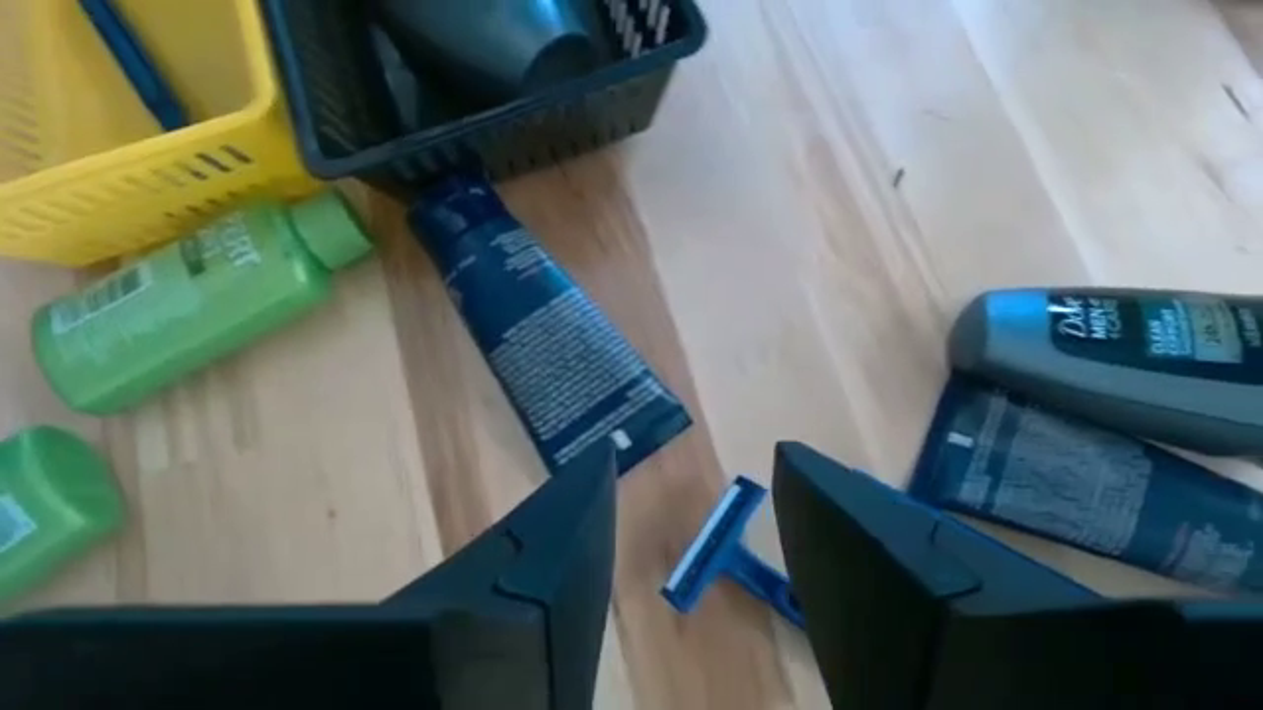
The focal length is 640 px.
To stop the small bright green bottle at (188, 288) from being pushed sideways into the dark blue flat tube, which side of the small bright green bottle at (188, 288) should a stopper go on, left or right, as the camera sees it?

right

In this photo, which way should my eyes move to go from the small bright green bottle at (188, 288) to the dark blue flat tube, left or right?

right

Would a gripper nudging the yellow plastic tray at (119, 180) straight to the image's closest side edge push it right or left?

left

